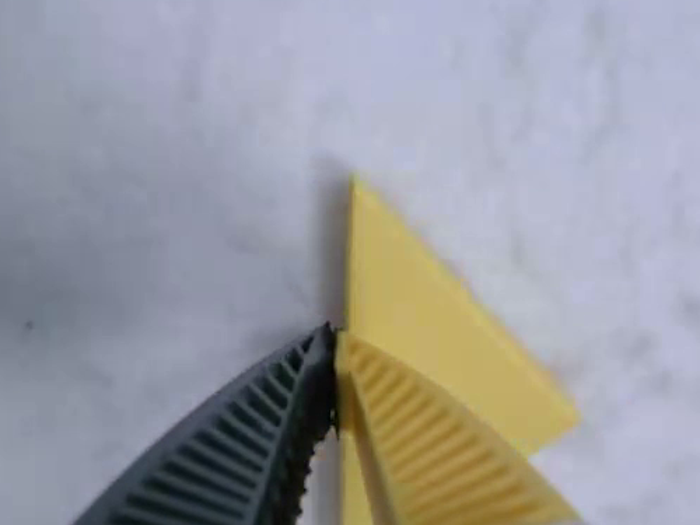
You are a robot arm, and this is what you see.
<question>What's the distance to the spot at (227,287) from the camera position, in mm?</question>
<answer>129 millimetres</answer>
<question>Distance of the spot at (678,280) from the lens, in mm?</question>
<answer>125 millimetres</answer>
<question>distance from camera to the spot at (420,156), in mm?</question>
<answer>117 millimetres</answer>
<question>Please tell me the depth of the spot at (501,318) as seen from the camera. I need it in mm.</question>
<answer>128 millimetres</answer>
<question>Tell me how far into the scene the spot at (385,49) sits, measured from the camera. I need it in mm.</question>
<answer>110 millimetres</answer>
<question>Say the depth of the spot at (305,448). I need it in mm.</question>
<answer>105 millimetres</answer>
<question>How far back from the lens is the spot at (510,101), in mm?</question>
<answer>113 millimetres</answer>
